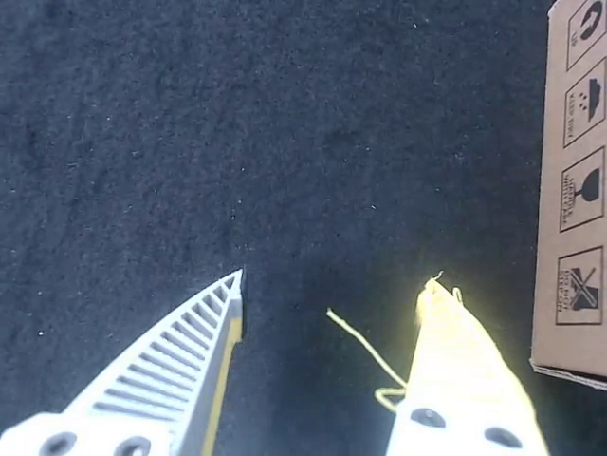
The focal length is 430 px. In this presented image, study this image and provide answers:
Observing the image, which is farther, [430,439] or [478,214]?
[478,214]

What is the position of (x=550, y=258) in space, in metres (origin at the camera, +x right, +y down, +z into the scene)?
(0.089, 0.012, 0.150)

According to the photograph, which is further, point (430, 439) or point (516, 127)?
point (516, 127)

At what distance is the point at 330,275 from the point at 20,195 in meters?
0.124

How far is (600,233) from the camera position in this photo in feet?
0.406

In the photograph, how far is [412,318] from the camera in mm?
156

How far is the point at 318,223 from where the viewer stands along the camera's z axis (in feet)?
0.542

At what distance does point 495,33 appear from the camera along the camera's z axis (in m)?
0.185

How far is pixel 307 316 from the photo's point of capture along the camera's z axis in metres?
0.157

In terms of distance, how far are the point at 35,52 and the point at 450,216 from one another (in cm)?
18.4

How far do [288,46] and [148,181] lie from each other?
0.082m

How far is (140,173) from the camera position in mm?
170

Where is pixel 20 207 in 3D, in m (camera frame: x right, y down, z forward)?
(-0.105, -0.006, 0.166)

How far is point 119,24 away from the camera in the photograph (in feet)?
0.607

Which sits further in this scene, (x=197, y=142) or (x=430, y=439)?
(x=197, y=142)

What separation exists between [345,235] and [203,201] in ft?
0.185

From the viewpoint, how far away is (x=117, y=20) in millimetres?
185

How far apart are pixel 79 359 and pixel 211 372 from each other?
3.20 inches

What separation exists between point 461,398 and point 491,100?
13.5 cm

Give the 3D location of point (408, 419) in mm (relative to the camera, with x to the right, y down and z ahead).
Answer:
(20, 34, 75)

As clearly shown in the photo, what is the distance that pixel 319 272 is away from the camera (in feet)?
0.527
